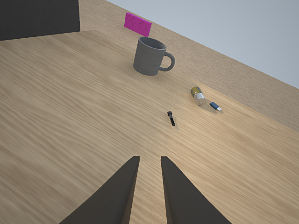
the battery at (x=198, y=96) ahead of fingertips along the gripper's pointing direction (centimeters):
20
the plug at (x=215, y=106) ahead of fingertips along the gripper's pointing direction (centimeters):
22
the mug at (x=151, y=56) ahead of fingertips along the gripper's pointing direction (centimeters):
22
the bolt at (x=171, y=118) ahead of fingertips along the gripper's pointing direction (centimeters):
13
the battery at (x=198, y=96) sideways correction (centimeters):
right by 12
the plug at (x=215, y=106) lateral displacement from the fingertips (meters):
right by 0.17
